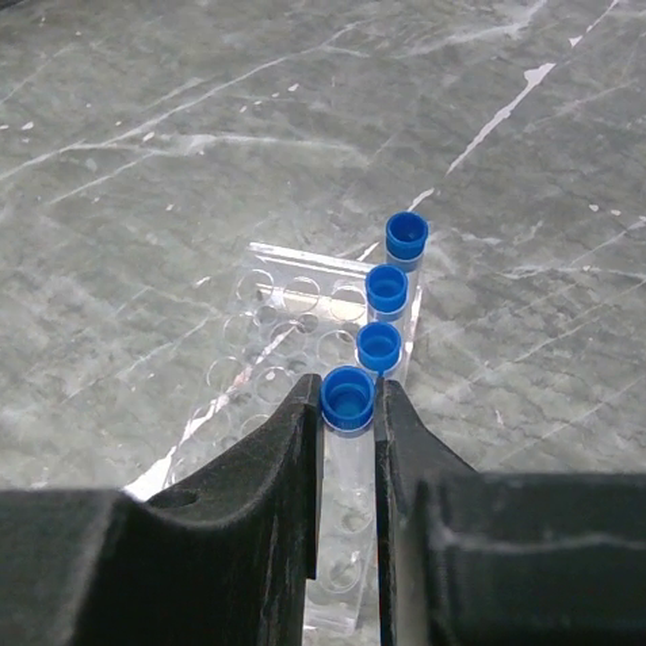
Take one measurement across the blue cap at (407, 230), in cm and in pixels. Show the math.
Real size ≈ 1.5 cm
Edge pixels: (407, 211), (407, 259)
Apparent size = 259 - 211 = 48 px
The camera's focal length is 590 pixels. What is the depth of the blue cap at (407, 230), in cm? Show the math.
Distance = focal length · real size / apparent size = 590 · 1.5 / 48 = 18.4 cm
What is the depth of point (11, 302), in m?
0.270
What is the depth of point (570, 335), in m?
0.261
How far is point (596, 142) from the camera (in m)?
0.307
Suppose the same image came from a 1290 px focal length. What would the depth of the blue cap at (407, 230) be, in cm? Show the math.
Distance = focal length · real size / apparent size = 1290 · 1.5 / 48 = 40.3 cm
